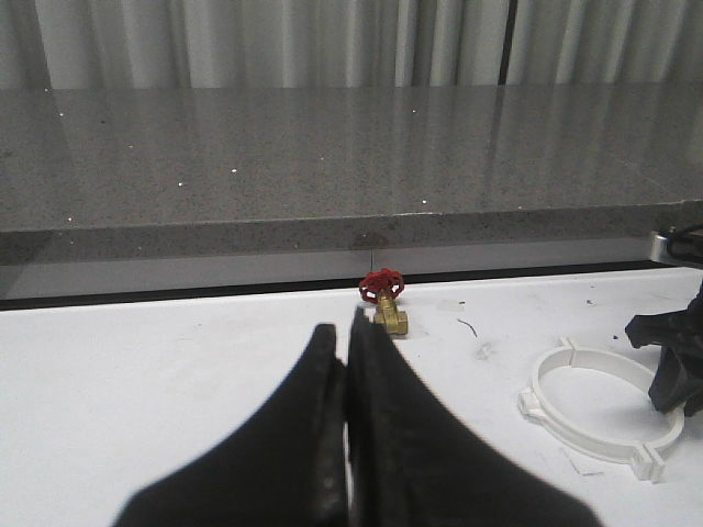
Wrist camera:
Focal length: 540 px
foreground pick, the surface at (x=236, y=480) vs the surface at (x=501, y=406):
the surface at (x=236, y=480)
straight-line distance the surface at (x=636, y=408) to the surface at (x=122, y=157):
68.6 centimetres
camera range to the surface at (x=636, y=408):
47.6 centimetres
